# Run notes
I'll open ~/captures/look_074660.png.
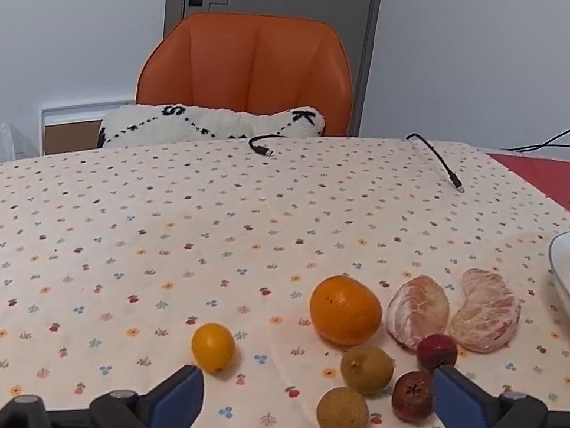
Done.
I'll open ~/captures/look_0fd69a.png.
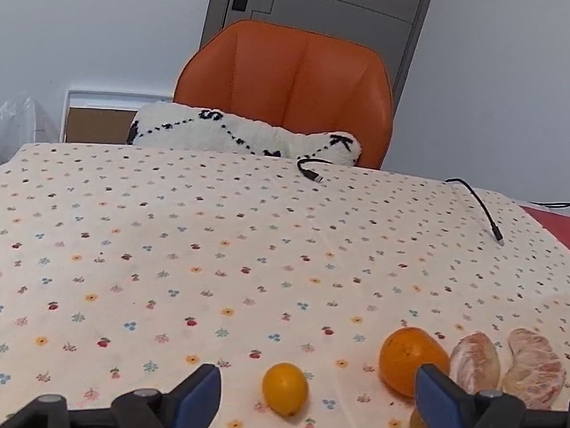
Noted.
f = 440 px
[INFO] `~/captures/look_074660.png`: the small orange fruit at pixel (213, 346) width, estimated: 24 mm.
